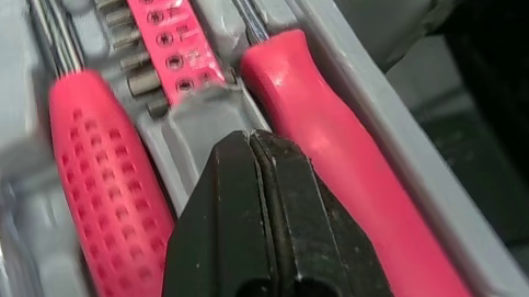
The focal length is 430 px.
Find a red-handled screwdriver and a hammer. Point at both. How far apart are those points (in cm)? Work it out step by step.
Red-handled screwdriver: at (354, 169), depth ≈ 9.5 cm
Hammer: at (96, 169), depth ≈ 9.7 cm
Gap in the image plane ≈ 5.7 cm
Depth gap = 9.7 - 9.5 = 0.2 cm
Straight-line distance = √(gap in the image plane² + depth gap²) = √(5.7² + 0.2²) = 5.7 cm
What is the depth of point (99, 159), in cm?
10.0
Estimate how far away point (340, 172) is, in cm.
9.5
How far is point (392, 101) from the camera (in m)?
0.107
